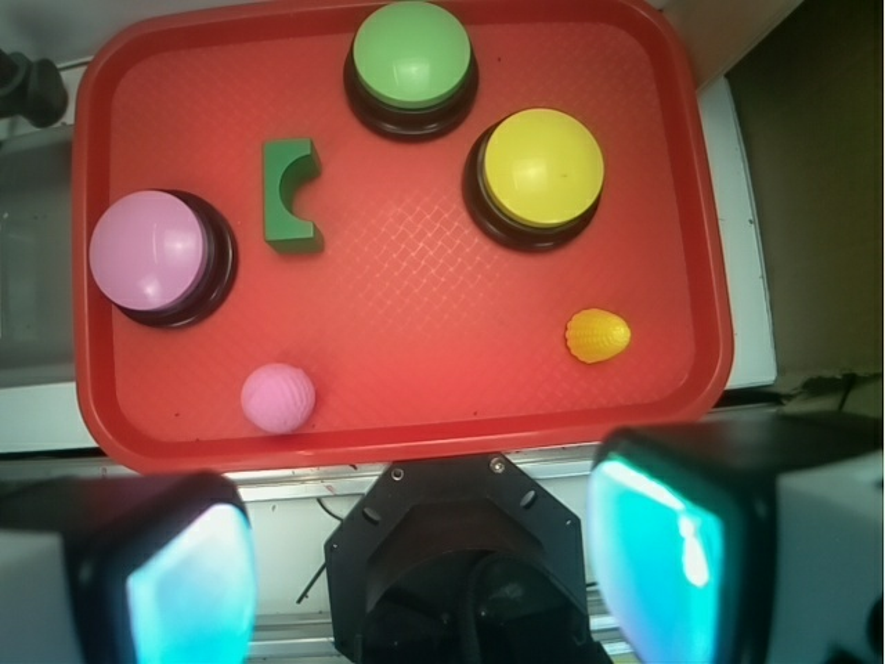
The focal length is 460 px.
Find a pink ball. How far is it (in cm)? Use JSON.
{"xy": [278, 396], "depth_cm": 23.7}
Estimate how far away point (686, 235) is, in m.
0.28
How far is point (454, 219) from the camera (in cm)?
28.2
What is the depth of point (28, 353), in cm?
28.2
